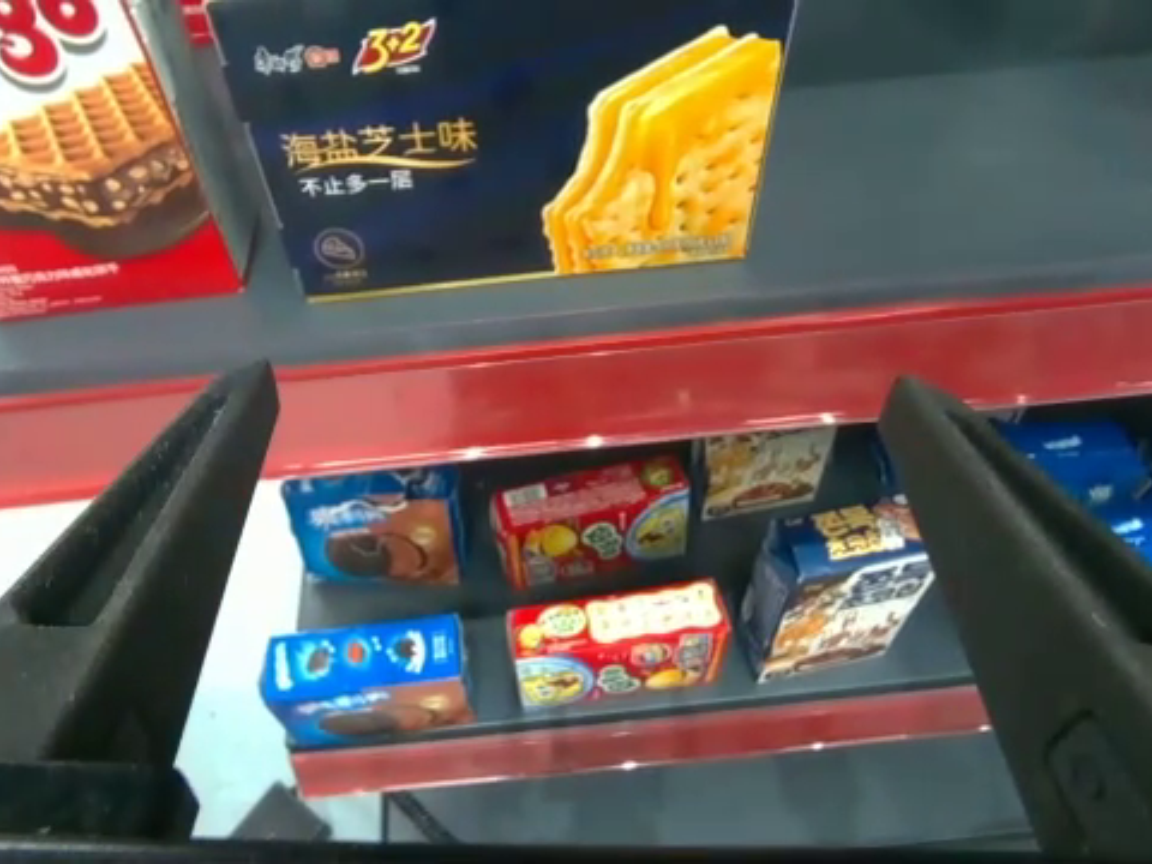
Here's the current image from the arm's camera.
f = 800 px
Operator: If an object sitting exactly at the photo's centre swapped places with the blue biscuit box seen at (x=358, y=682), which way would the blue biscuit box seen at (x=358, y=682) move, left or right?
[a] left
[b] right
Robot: [b] right
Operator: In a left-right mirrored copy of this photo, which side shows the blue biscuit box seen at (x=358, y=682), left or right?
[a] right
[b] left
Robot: [a] right
